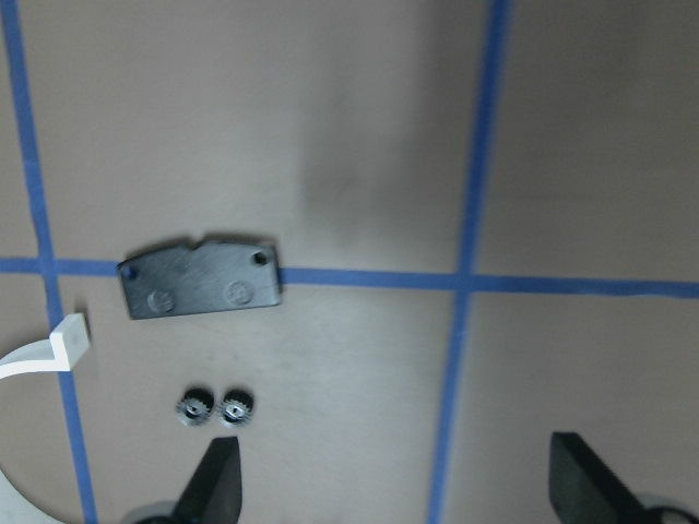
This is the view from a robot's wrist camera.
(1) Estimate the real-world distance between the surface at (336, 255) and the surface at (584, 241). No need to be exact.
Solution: 0.14 m
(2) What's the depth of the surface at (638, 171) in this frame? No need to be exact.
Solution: 0.27 m
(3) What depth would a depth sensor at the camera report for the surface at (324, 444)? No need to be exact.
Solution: 0.33 m
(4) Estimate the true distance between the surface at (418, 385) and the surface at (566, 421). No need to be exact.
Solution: 0.10 m
